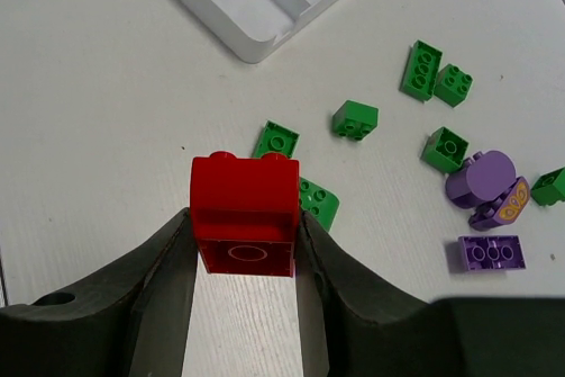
Input: Suppose a coordinate system puts the green lego @ (446, 150) at a higher x than the green brick @ (356, 119). Toward which image side, right or left, does x increase?
Output: right
Input: With the photo rotated by two full turns, is the green brick @ (356, 119) to the right or left of the purple brick @ (485, 253)?
Output: left
Input: If the image is revealed gradually from the bottom up, which of the green lego @ (446, 150) or the purple brick @ (485, 253) appears first?
Output: the purple brick
Input: In a top-to-bottom list of what's in the photo, would the green brick @ (356, 119) be placed after the purple brick @ (485, 253)?
Output: no
